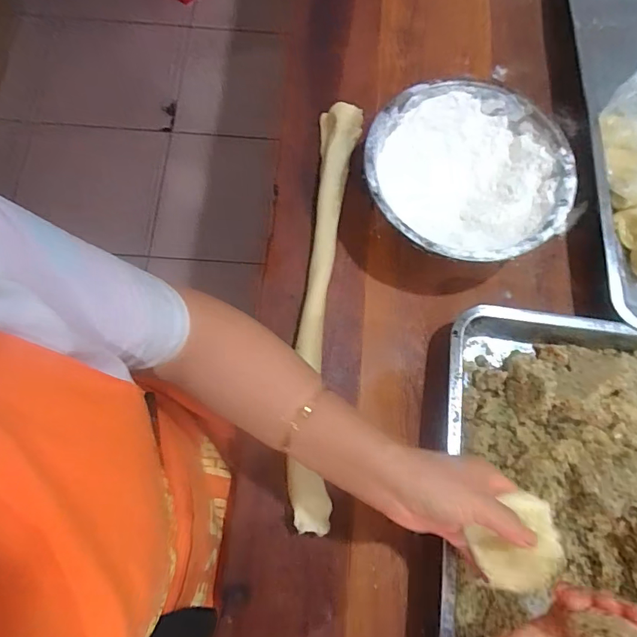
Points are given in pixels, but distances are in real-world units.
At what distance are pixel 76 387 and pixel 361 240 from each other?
37.6 cm

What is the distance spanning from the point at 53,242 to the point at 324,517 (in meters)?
0.33

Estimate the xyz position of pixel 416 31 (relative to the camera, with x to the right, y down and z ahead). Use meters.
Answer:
(0.141, -0.413, 0.648)

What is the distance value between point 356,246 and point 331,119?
17.2 cm

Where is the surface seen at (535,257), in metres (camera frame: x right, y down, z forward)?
(0.265, -0.075, 0.551)

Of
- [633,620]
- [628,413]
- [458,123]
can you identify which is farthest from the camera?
[458,123]

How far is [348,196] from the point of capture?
0.56 metres

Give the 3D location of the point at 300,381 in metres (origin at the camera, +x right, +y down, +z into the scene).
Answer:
(-0.015, 0.051, 0.370)

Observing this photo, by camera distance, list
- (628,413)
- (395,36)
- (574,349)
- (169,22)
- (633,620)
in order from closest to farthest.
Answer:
1. (633,620)
2. (628,413)
3. (574,349)
4. (395,36)
5. (169,22)

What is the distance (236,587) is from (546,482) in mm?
312

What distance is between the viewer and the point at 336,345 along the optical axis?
50.9cm

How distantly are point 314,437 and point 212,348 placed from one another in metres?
0.11

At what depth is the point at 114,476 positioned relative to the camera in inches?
9.89

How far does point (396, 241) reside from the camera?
1.805 ft

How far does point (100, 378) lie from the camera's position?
260 millimetres

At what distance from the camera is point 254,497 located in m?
0.47

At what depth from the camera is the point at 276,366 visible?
369 millimetres

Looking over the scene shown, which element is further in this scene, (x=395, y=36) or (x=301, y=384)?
(x=395, y=36)

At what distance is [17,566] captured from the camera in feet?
0.64

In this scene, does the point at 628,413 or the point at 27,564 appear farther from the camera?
the point at 628,413

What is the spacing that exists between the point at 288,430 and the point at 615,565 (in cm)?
33.7

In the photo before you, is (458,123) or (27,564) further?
(458,123)

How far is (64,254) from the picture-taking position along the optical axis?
0.27 m
